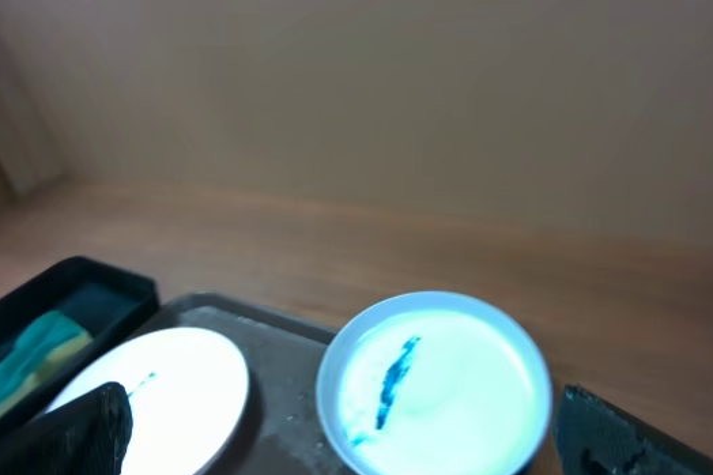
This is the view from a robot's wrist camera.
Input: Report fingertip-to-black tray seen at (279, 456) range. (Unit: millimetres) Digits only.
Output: 298
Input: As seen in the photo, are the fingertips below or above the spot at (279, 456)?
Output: above
